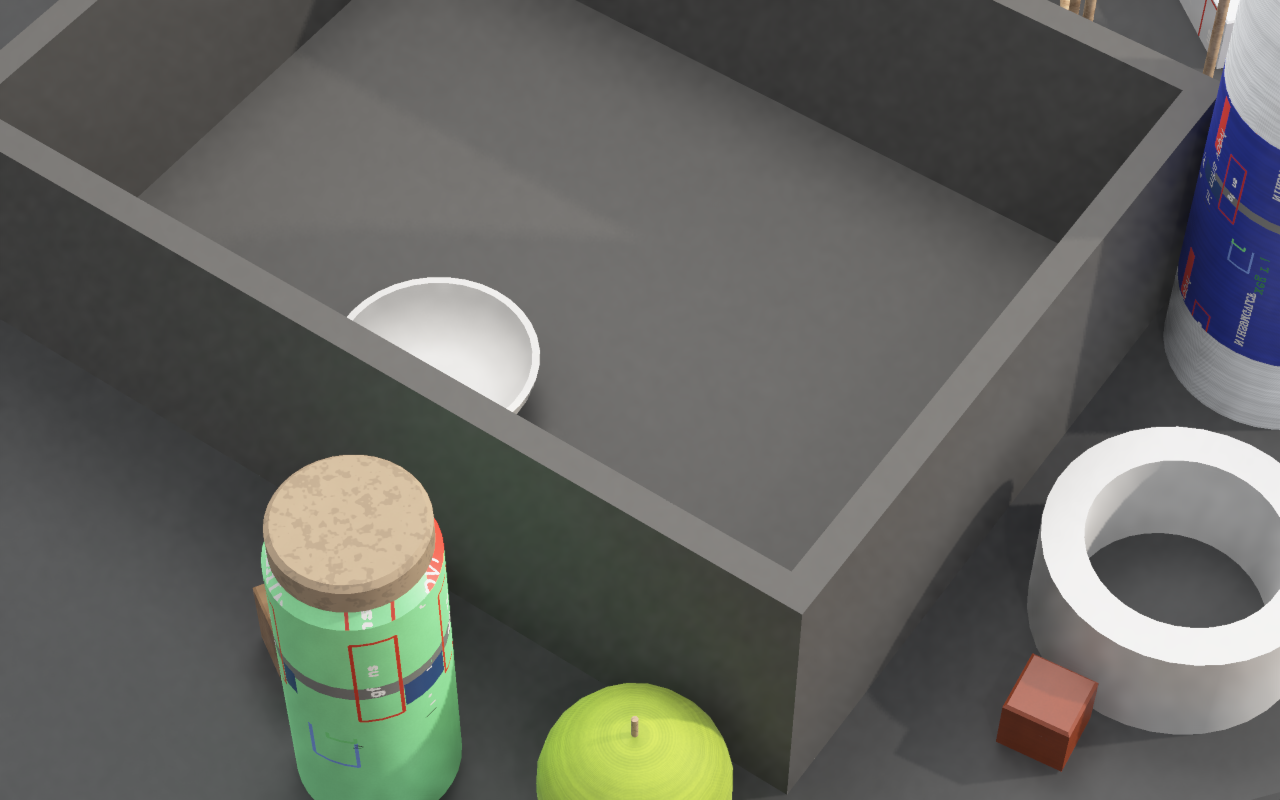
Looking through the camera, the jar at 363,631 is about 94.2 cm away.
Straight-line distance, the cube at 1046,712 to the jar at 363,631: 26.4 cm.
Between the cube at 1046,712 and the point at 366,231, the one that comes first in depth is the cube at 1046,712.
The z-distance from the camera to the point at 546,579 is 105.6 cm.
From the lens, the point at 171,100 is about 121.8 cm away.
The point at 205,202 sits 123.0 cm from the camera.
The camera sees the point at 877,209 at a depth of 122.8 cm.
